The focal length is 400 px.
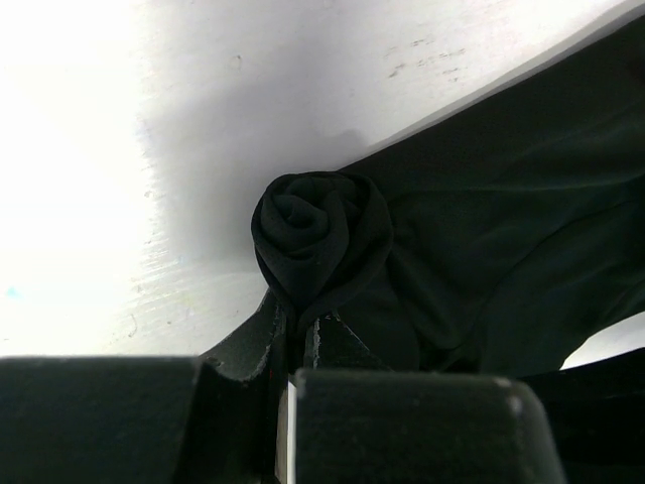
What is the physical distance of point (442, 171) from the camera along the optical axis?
14.9 centimetres

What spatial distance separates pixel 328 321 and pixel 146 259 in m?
0.074

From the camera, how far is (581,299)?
0.222 metres

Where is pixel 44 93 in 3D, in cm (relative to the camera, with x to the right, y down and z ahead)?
(-7.1, -3.9, 10.1)

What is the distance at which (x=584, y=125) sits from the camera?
154 millimetres

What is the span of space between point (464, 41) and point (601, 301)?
0.181 m

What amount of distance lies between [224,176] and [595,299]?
8.61 inches

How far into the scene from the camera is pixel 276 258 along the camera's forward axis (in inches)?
4.99

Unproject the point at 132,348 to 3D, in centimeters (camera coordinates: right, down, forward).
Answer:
(-7.7, 4.3, 16.1)

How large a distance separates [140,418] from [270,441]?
0.040 m

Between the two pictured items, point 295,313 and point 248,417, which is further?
point 295,313

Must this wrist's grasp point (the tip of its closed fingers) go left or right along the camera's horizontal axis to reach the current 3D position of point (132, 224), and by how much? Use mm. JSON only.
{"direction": "left", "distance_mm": 56}

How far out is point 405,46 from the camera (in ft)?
0.402

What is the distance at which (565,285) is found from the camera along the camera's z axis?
211mm

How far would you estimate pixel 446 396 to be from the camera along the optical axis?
3.2 centimetres

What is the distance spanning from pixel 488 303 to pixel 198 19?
177mm

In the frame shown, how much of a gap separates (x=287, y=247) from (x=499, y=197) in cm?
9.6

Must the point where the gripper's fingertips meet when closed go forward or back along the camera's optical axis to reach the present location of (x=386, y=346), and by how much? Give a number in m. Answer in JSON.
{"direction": "forward", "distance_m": 0.036}

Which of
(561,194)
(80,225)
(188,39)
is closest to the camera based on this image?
(188,39)

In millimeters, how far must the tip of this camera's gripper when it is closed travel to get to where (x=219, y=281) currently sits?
34

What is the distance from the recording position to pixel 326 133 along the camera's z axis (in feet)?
0.432

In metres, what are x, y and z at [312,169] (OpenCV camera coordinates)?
(-0.003, -0.026, 0.138)

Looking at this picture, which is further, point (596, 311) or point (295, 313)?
point (596, 311)

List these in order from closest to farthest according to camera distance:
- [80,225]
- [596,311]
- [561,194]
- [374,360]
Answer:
[374,360]
[80,225]
[561,194]
[596,311]

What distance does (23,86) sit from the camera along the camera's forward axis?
0.324ft

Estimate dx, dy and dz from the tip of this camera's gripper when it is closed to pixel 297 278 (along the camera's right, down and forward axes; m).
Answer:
(-0.002, -0.007, -0.022)

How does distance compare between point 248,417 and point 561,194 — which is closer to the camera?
point 248,417
